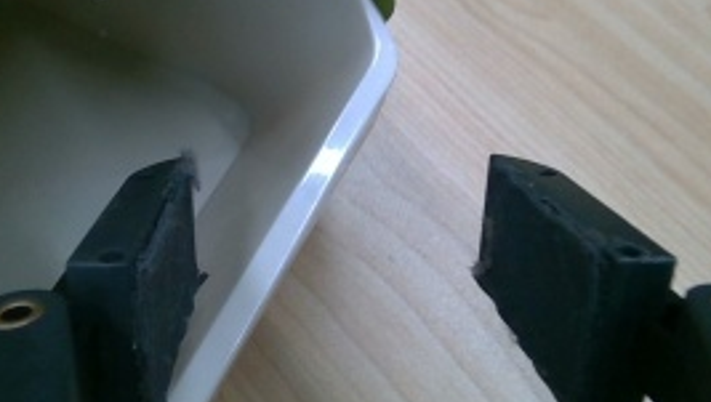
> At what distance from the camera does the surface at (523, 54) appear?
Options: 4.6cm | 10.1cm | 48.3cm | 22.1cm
22.1cm
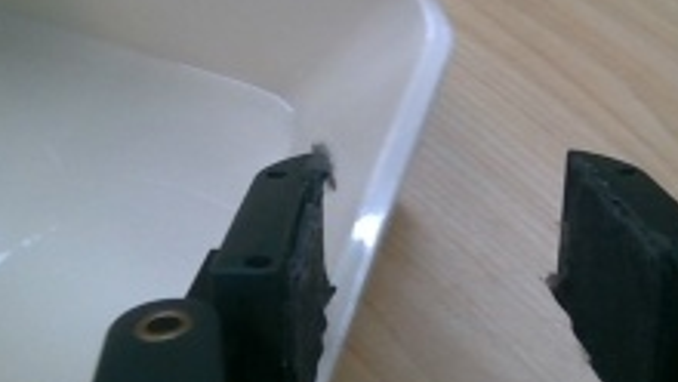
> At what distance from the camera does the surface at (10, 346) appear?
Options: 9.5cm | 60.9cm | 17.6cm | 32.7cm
17.6cm
